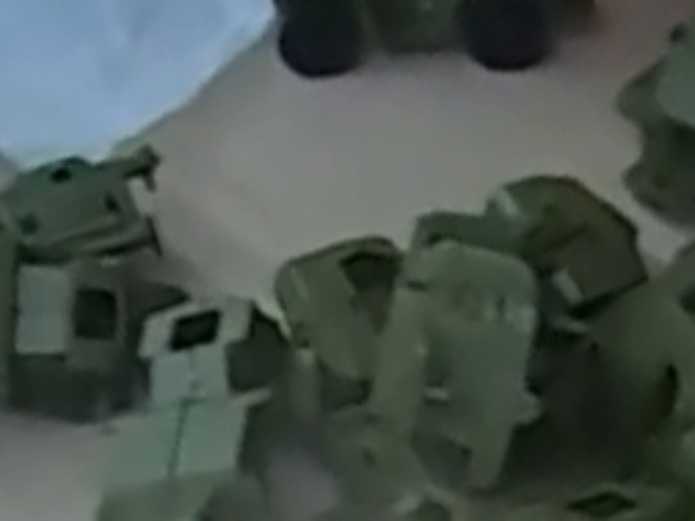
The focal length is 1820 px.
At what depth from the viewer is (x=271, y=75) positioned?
3.453 ft

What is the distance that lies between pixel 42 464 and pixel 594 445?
0.245 m

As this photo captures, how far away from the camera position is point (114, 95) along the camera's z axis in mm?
1122

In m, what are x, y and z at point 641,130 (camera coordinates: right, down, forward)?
(0.150, -0.066, 0.925)

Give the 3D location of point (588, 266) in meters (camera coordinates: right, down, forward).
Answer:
(0.116, 0.003, 0.867)

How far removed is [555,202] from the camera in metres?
0.856

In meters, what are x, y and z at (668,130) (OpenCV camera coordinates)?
(0.159, -0.064, 0.891)

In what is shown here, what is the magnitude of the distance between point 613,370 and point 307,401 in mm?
130

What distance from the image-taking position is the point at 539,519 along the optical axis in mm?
665

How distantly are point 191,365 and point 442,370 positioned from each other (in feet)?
0.501

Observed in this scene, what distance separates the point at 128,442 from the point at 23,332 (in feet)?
0.241

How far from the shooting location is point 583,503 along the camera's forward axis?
654mm

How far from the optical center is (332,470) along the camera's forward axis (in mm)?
768

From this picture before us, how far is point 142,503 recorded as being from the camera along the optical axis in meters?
0.734

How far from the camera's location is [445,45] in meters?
1.064

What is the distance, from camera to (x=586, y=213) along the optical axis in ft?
2.830
